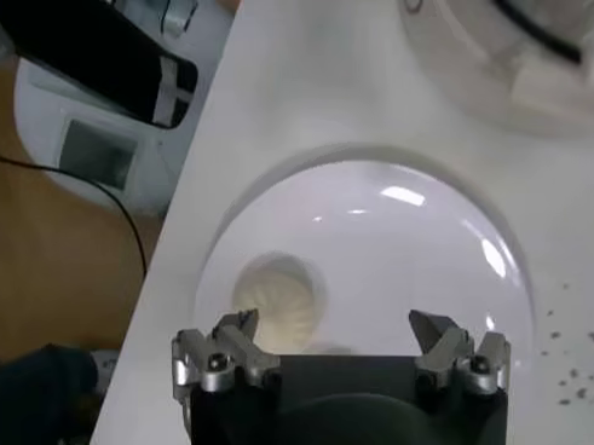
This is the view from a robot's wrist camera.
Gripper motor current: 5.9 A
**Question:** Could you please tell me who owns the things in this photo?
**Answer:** Sorry, the photo can't tell me that.

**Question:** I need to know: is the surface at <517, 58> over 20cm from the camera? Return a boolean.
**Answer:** true

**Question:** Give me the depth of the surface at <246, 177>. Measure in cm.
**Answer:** 40.7

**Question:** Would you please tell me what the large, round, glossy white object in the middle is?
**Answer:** It is a plate.

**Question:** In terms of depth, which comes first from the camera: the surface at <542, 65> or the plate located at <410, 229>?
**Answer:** surface at <542, 65>

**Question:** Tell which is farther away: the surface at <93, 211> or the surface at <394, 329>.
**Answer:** surface at <93, 211>

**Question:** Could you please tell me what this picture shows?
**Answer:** It shows a robot gripper's view of a white table, with its open jaws over a round, shiny white plate that holds a pale, ridged item.

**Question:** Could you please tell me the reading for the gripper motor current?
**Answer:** It is 5.9 A.

